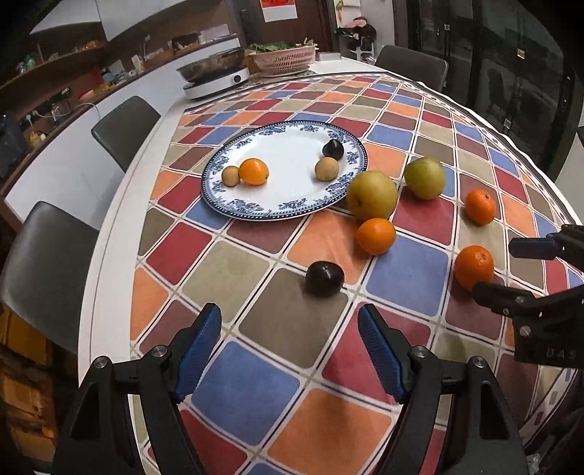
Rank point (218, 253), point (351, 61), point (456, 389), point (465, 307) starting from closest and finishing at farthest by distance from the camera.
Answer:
point (456, 389) < point (465, 307) < point (218, 253) < point (351, 61)

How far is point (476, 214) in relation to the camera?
176 mm

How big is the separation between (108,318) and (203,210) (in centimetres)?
18.3

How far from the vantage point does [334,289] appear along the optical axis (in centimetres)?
16.6

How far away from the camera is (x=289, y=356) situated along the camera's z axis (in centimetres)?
15.4

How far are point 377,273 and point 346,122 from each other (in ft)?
0.940

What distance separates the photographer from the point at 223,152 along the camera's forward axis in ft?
1.015

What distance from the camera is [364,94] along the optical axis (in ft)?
1.394

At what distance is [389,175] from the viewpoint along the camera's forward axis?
0.246 metres

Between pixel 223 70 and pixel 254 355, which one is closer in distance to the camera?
pixel 254 355

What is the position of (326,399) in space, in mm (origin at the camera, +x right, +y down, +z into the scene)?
(26, 106, 131)

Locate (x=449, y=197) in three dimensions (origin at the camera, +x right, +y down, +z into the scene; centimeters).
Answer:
(19.1, -6.1, 21.3)

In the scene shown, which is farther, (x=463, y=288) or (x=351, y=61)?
(x=351, y=61)

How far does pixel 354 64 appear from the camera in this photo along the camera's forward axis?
689 millimetres

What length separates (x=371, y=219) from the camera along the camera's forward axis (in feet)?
0.590

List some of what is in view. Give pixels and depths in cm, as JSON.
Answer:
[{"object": "dark plum", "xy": [324, 278], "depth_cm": 16.3}, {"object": "pan", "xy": [213, 64], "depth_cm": 51.3}, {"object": "blue-rimmed white plate", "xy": [285, 208], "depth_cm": 22.2}, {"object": "pink basket", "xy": [283, 60], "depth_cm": 54.3}]

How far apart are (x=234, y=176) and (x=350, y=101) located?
338 mm

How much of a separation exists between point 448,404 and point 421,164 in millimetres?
219
